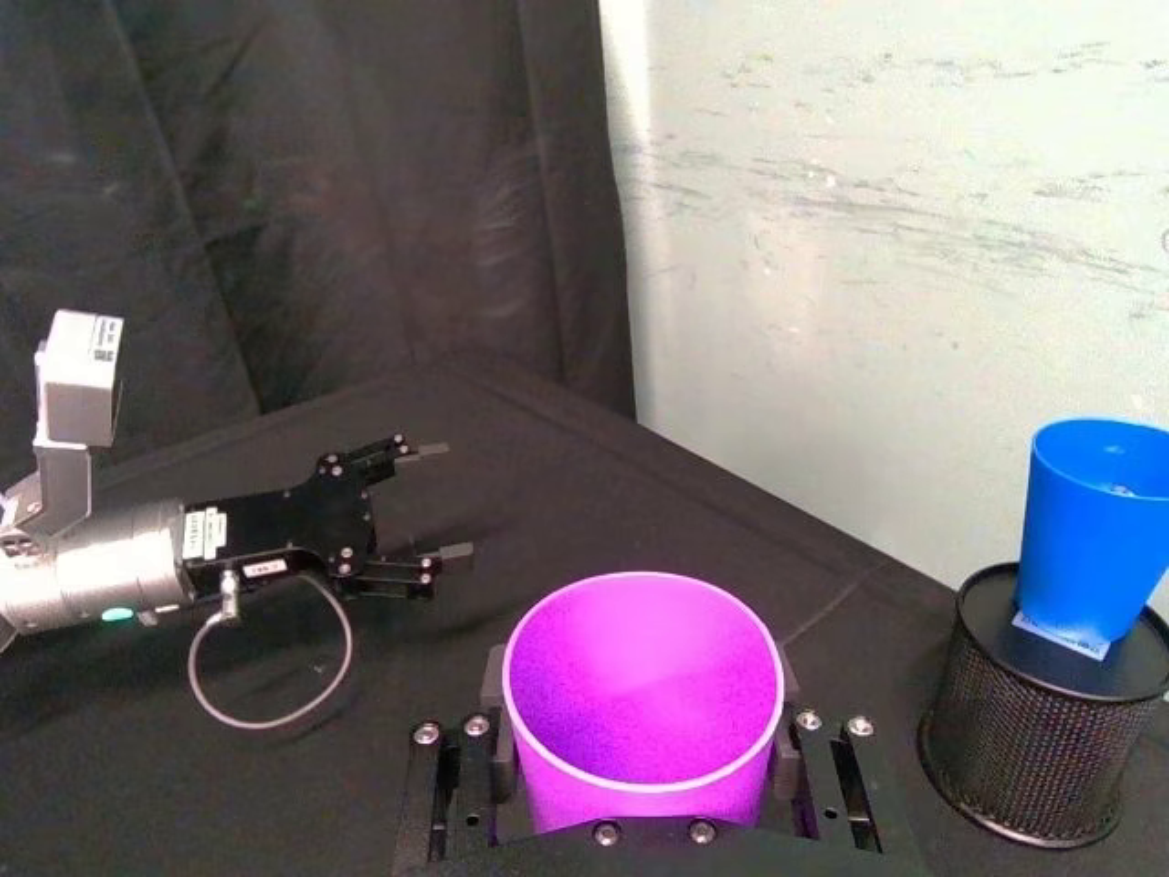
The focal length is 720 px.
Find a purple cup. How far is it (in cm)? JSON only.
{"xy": [640, 702], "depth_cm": 16.9}
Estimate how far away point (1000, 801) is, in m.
0.325
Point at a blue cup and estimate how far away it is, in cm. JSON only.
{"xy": [1095, 530], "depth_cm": 27.4}
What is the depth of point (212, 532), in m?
0.383
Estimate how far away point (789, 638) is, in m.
0.448
